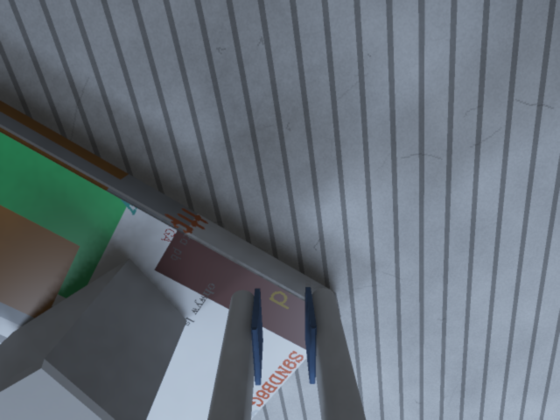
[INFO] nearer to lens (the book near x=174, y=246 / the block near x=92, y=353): block
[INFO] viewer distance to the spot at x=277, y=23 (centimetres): 11.1
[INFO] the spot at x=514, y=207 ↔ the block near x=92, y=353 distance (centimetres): 15.2
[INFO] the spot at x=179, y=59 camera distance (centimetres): 11.6
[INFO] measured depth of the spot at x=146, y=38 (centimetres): 11.4
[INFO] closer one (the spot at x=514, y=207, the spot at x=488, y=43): spot at x=488, y=43
